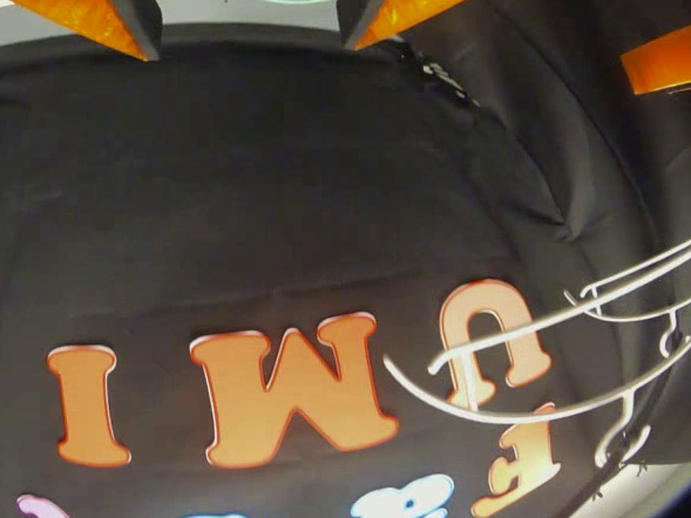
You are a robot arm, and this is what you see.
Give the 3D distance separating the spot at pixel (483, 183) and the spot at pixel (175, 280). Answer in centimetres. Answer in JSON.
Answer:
{"result_cm": 84.4}
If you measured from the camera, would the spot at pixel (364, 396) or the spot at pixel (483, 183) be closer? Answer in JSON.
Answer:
{"result": "spot at pixel (364, 396)"}
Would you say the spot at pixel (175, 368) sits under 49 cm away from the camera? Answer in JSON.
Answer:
{"result": false}
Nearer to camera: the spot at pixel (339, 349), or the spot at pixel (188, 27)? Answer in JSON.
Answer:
{"result": "spot at pixel (339, 349)"}
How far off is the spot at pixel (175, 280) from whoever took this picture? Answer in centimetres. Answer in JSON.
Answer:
{"result_cm": 68.5}
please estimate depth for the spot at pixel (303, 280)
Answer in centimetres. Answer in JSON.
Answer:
{"result_cm": 74.3}
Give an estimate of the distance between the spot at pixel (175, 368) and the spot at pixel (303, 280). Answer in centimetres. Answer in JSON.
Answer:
{"result_cm": 31.8}
